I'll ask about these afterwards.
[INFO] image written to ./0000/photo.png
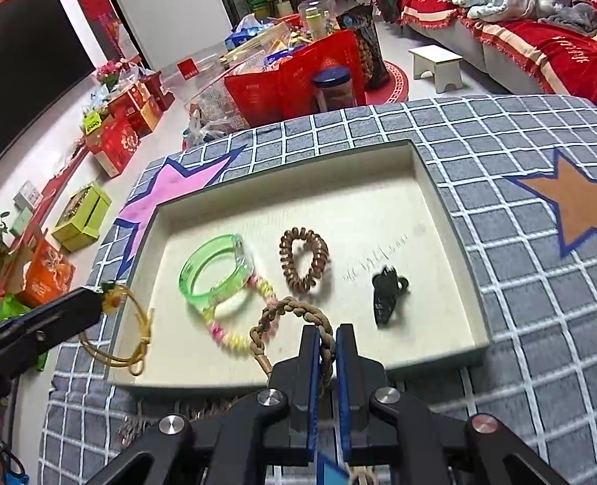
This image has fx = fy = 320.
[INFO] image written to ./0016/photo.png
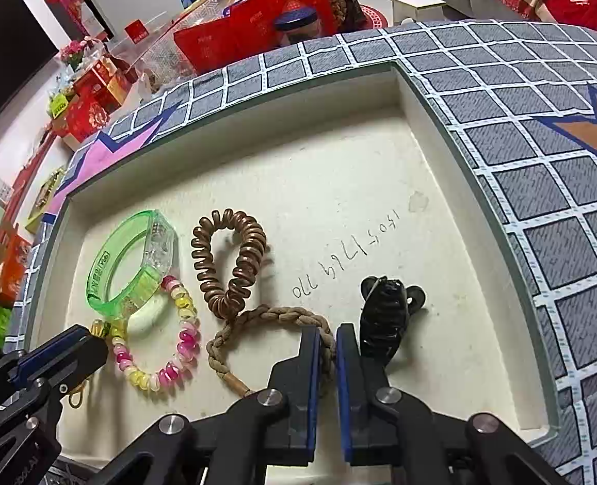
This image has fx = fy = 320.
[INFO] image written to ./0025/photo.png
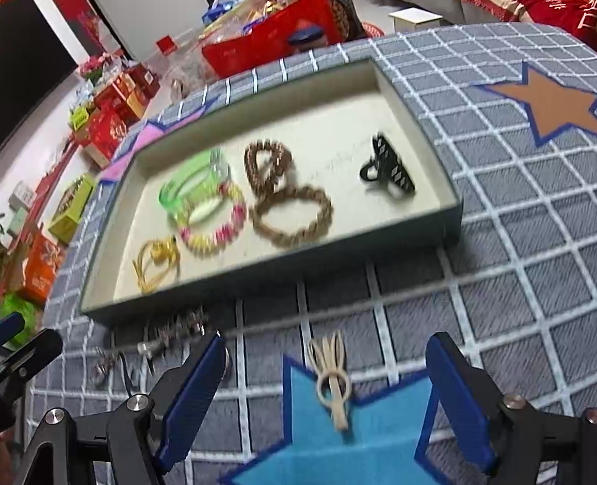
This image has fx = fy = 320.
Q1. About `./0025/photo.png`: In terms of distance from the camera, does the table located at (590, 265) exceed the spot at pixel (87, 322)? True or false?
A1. false

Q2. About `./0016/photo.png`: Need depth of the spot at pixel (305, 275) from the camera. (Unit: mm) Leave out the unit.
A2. 150

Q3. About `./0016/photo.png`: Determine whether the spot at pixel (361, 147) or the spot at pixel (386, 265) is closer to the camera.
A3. spot at pixel (386, 265)

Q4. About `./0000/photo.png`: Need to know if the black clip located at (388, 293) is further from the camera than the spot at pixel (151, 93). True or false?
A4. false

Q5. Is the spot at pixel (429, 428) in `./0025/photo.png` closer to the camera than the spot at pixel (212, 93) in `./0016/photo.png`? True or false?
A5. true

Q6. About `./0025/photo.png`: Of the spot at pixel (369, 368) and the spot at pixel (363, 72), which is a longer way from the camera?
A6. spot at pixel (363, 72)

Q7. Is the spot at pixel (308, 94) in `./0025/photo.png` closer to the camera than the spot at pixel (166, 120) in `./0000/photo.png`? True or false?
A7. true

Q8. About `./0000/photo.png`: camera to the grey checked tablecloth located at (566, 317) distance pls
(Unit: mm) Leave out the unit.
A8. 165

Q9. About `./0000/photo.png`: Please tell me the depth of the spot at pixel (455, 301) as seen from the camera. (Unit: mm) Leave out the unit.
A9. 205

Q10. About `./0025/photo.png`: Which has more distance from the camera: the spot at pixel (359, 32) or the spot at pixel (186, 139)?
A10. spot at pixel (359, 32)

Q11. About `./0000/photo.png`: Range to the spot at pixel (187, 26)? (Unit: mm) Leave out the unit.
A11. 3597

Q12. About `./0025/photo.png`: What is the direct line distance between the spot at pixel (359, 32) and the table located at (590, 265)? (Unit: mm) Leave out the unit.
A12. 944

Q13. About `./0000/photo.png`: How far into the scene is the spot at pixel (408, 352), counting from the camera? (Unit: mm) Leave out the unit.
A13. 193

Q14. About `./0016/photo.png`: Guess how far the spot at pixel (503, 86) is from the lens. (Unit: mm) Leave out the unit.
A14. 182

